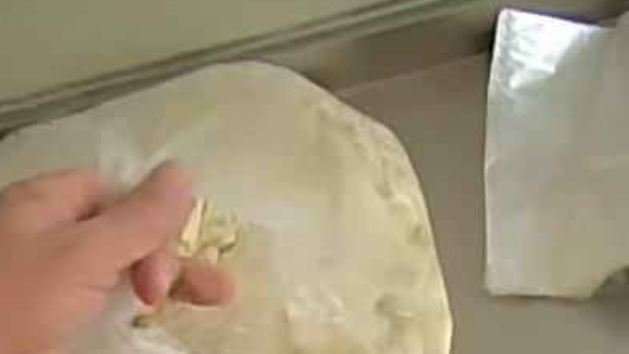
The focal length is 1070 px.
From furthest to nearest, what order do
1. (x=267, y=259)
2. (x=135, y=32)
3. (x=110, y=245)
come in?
1. (x=135, y=32)
2. (x=267, y=259)
3. (x=110, y=245)

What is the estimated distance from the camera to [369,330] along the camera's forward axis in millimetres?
584

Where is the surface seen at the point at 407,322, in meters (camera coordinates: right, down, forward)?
(0.051, 0.080, 0.590)

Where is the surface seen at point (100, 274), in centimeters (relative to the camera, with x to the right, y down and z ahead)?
(-7.5, 3.4, 39.2)

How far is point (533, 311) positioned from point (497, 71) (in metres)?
0.158

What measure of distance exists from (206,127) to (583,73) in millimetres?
257

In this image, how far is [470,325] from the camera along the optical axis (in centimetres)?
67.0

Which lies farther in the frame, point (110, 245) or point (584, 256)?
point (584, 256)

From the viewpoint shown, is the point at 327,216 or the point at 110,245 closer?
the point at 110,245

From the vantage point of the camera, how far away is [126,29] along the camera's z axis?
0.858m

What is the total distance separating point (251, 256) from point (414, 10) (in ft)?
0.698

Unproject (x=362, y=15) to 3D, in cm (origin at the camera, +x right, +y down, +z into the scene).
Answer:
(3.1, -10.5, 69.4)

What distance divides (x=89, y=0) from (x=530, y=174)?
381mm

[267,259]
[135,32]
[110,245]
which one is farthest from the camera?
[135,32]

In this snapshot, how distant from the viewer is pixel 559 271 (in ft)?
2.033

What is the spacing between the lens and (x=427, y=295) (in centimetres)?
60.1

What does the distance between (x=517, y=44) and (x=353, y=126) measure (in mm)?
142

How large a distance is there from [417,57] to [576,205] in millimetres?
180

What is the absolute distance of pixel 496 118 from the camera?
0.691 metres

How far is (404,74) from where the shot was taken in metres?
0.734

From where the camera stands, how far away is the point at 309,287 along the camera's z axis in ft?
1.920

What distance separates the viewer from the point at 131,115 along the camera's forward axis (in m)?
0.590

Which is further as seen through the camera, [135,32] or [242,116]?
[135,32]
